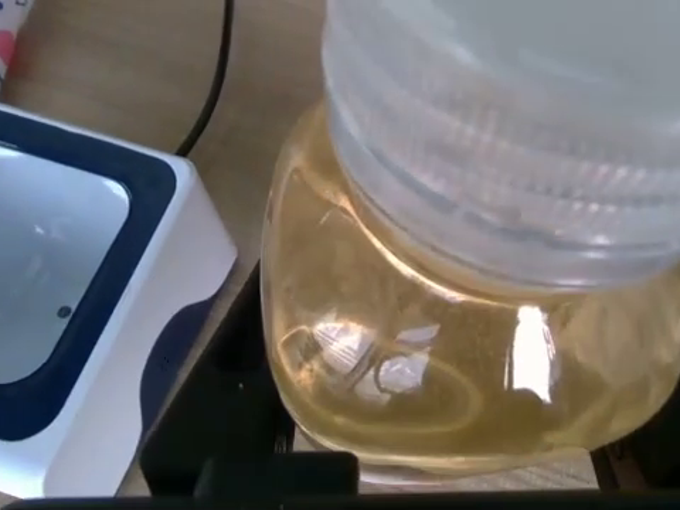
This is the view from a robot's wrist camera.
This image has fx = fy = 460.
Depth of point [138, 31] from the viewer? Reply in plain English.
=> Along the camera's viewing axis, point [138, 31] is 28.1 cm out.
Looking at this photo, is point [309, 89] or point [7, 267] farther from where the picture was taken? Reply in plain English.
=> Comparing how far point [309, 89] and point [7, 267] are from the camera, the farther is point [309, 89].
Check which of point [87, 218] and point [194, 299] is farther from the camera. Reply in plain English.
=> For point [87, 218] versus point [194, 299], the deeper object is point [194, 299].
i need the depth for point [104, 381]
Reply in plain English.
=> The camera's distance to point [104, 381] comes out to 13.7 cm.
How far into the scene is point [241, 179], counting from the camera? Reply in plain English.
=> Judging by eye, point [241, 179] is 23.2 cm from the camera.
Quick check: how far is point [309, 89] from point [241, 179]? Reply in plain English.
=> Straight-line distance, point [309, 89] to point [241, 179]: 6.8 cm.
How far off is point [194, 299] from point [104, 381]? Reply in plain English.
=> The distance from point [104, 381] to point [194, 299] is 4.6 cm.
